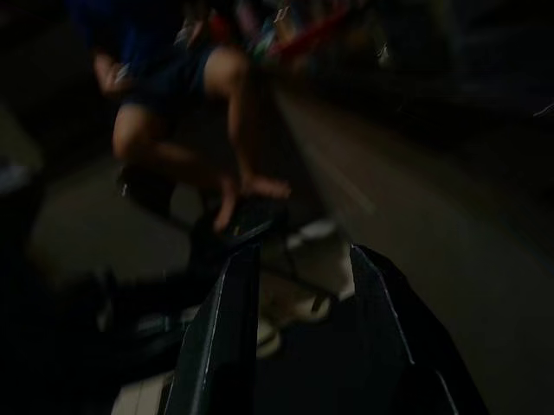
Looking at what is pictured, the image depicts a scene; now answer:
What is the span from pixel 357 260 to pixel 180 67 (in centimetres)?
119.8

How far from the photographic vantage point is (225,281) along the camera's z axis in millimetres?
87

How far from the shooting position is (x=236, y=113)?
1.107 m

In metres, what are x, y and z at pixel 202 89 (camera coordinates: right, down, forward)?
(-0.246, -0.370, 1.162)

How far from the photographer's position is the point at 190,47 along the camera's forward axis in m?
1.157

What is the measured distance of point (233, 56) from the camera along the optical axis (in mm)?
1076

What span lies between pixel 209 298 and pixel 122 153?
109.5 centimetres

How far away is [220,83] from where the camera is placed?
1.096 metres

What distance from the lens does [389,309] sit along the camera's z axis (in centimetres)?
7.8

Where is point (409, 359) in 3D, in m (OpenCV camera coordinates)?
(0.026, 0.031, 0.067)

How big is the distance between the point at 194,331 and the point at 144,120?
112.7 cm

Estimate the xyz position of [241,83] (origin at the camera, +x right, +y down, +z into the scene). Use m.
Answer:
(-0.109, -0.357, 1.064)

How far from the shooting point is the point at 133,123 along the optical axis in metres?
1.068

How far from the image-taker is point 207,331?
7.2 cm

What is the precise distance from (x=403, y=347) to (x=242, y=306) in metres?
0.035

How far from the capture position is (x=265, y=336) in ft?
3.709

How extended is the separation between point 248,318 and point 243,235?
101.9cm
